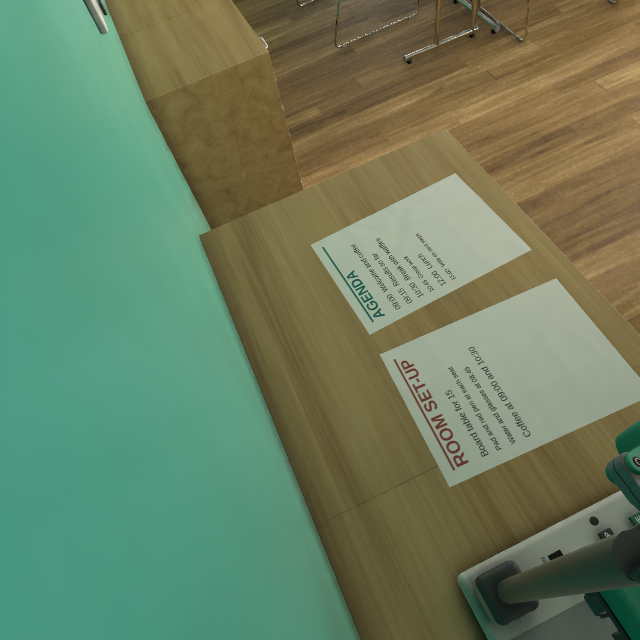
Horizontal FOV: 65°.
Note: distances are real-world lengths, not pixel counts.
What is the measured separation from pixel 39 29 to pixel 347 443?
555 mm

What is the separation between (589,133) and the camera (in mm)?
2088

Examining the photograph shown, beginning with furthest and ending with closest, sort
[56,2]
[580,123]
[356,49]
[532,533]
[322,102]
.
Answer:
[356,49] > [322,102] > [580,123] > [532,533] > [56,2]

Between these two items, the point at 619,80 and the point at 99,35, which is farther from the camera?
the point at 619,80

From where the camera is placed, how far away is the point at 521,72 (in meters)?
2.349

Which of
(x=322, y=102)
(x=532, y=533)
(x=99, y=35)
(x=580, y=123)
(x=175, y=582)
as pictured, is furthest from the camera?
(x=322, y=102)

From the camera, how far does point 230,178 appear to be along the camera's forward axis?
1446 mm

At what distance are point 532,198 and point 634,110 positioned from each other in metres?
0.660

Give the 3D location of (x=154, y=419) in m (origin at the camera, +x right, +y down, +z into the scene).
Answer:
(-0.072, 0.043, 0.217)

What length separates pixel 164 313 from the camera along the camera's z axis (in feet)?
1.099

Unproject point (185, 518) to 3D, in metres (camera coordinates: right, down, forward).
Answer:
(-0.054, 0.079, 0.199)

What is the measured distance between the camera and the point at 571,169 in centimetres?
200.6

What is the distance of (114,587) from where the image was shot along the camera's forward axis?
0.417 ft

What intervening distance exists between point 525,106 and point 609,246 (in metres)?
0.821

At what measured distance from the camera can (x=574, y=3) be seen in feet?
8.379

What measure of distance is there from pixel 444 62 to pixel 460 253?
6.773 ft

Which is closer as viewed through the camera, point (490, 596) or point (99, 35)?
point (490, 596)

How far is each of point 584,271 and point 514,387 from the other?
128.8 centimetres

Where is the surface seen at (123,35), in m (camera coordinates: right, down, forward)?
(-0.531, -0.769, 1.353)

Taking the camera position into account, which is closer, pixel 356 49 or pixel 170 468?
pixel 170 468

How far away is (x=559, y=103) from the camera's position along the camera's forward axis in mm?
2206

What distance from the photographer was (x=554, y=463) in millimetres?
633

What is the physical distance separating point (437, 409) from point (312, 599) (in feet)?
1.162
